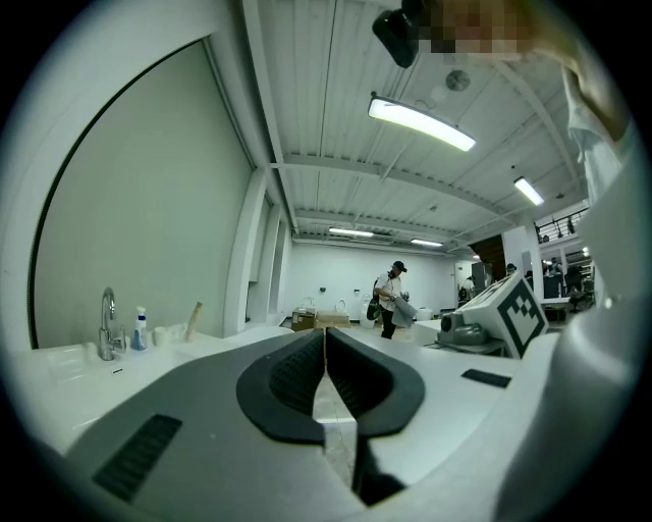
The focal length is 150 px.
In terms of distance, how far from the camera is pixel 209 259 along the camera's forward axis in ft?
3.588

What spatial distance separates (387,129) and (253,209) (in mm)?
1757

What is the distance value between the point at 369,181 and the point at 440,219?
85.72 inches

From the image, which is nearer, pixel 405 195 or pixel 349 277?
pixel 405 195

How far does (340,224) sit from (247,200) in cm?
235.5

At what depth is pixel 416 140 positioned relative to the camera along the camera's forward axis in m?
1.395

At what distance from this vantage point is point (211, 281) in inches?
44.70

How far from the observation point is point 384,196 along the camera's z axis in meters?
2.570

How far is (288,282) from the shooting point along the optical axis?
3.940 meters

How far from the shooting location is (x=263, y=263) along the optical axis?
7.755 feet

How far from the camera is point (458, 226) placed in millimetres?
3184

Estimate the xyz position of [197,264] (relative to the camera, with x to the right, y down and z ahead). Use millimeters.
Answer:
(-937, 48, 944)

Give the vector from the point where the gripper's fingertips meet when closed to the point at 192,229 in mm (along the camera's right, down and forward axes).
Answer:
(-920, -247, 751)

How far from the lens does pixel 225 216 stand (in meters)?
1.283

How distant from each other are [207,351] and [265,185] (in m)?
1.878

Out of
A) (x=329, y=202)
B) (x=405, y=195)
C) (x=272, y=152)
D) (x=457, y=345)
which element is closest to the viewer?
(x=457, y=345)

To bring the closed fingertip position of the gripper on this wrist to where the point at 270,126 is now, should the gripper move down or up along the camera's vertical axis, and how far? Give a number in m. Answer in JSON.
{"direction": "up", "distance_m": 1.403}

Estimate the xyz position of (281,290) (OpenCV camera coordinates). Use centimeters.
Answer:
(-94.7, 70.7, 328.9)

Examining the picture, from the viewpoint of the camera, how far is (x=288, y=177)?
2.313 m

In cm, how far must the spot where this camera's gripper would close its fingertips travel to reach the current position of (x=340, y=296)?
399.5

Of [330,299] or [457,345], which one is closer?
[457,345]

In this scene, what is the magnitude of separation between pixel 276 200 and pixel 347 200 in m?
1.337

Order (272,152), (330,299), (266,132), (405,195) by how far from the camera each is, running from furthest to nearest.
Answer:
(330,299), (405,195), (272,152), (266,132)

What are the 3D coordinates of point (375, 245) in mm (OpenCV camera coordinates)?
(1375, -349, 4052)

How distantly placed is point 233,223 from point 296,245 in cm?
267.8

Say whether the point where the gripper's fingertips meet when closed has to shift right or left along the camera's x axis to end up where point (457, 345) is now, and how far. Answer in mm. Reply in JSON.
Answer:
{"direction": "right", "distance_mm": 117}

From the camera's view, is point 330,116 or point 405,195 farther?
point 405,195
